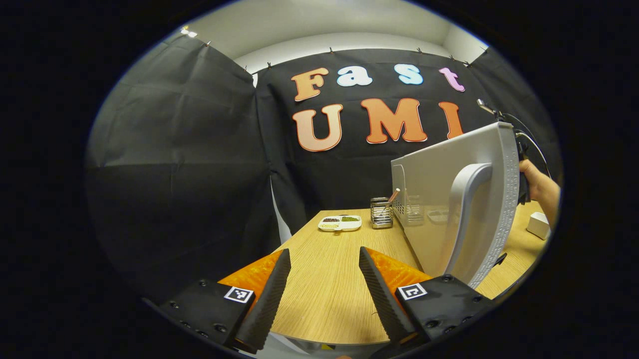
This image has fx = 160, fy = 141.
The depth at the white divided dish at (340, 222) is 634 millimetres.
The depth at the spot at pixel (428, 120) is 782 millimetres.
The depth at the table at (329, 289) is 230 millimetres.
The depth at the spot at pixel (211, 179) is 637 millimetres.
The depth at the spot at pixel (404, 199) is 446 millimetres.
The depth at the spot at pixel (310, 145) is 1019 millimetres.
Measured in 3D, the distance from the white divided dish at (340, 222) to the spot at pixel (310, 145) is 617 millimetres.
